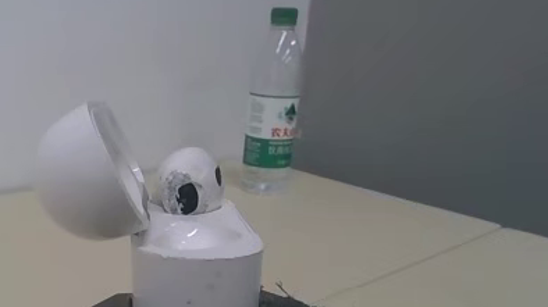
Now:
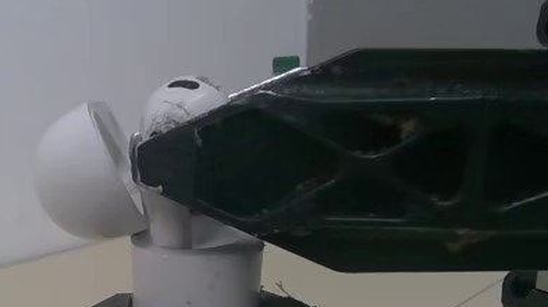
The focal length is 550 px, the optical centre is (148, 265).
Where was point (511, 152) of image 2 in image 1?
moved
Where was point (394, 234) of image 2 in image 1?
moved
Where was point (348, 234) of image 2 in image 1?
moved
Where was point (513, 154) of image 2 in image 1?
moved
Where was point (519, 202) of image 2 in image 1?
moved
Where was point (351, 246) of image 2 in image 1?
moved
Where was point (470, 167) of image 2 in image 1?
moved
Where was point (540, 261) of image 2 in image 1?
moved
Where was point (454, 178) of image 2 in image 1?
moved
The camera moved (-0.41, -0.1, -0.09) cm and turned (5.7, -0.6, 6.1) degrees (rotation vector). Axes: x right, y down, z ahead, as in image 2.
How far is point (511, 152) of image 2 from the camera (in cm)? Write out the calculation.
In image 1: it moved, so can't triangulate
Depth ≈ 6.4 cm
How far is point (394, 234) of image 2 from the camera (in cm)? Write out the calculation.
In image 1: it moved, so can't triangulate
Depth ≈ 7.0 cm
